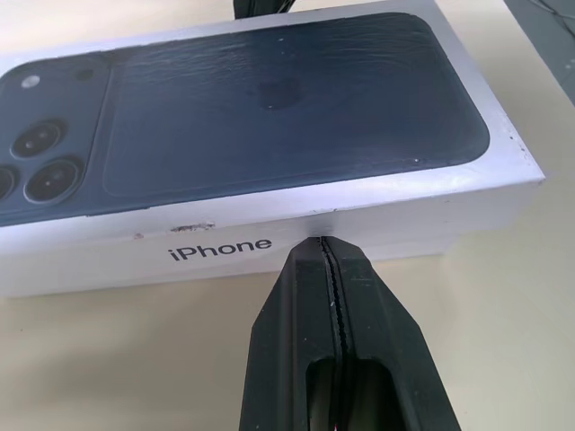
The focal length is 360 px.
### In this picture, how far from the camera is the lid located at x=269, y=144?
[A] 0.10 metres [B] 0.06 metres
A

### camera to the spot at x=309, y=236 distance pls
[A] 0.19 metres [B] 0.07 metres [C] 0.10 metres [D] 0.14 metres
C

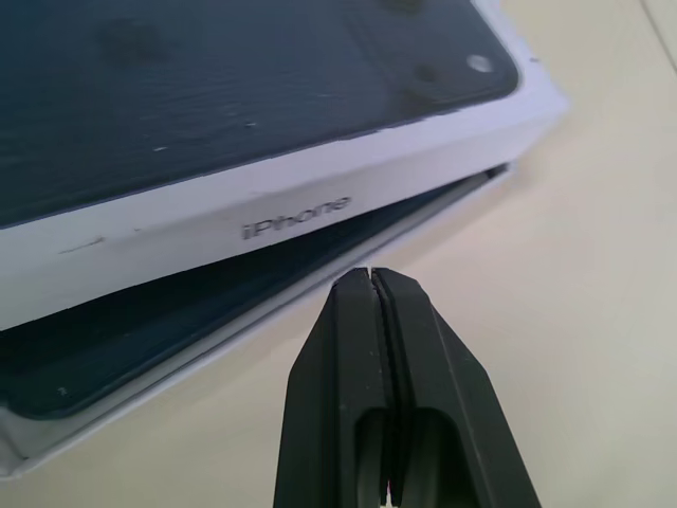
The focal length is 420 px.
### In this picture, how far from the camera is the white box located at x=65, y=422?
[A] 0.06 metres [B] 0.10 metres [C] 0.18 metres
B

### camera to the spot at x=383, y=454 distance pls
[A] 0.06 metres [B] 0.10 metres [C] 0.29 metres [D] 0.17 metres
A

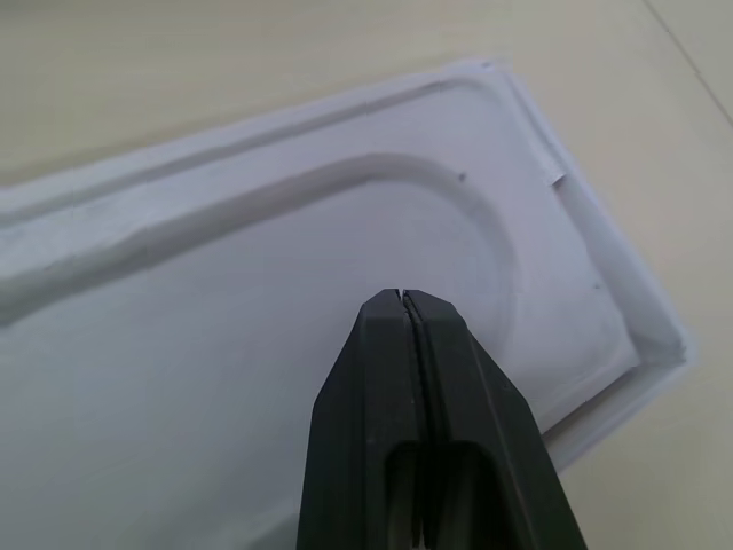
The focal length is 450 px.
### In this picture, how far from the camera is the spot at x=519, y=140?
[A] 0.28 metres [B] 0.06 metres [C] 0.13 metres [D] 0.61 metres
C

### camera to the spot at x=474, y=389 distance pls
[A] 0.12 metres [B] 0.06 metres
B

